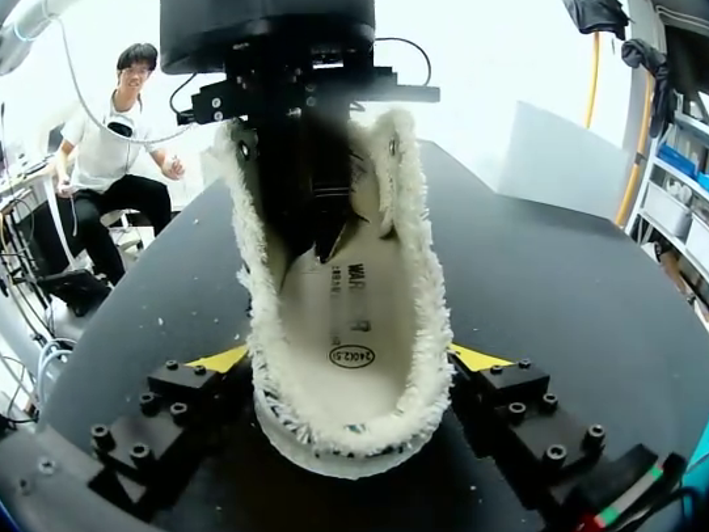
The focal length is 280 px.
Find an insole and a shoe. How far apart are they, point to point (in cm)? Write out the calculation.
Insole: pixel (346, 307), depth ≈ 12.8 cm
Shoe: pixel (341, 275), depth ≈ 14.3 cm
Gap across the image ≈ 1.4 cm
Depth gap = 14.3 - 12.8 = 1.5 cm
Straight-line distance = √(gap across the image² + depth gap²) = √(1.4² + 1.5²) = 2.1 cm
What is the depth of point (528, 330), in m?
0.14
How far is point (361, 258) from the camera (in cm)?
14.8
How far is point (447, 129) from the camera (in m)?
0.54
